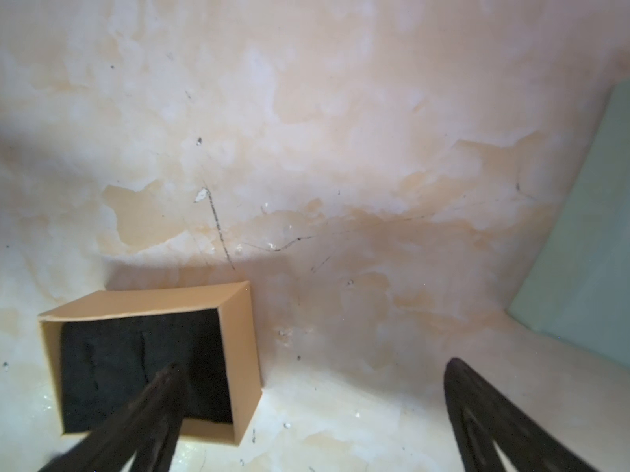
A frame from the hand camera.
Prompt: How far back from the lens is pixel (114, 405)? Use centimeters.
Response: Roughly 10.2 centimeters.

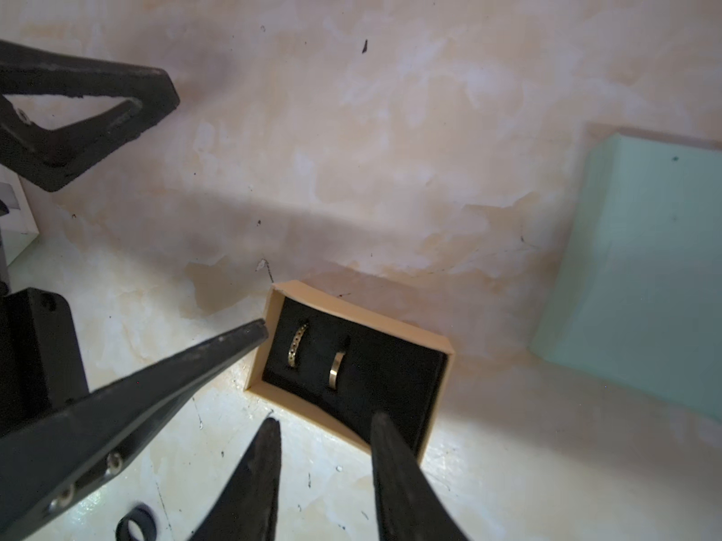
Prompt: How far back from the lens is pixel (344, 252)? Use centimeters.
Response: Roughly 15.1 centimeters.

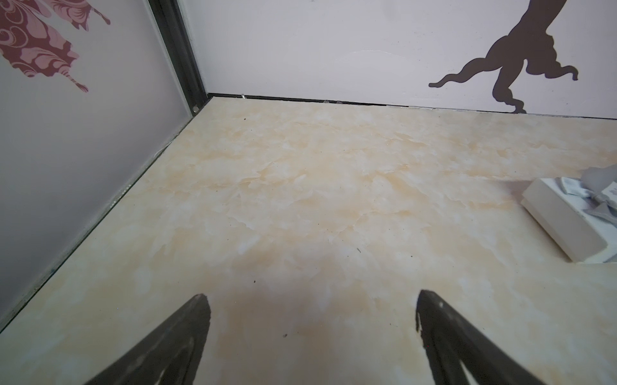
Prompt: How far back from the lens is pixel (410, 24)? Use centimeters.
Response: Roughly 34.7 centimeters.

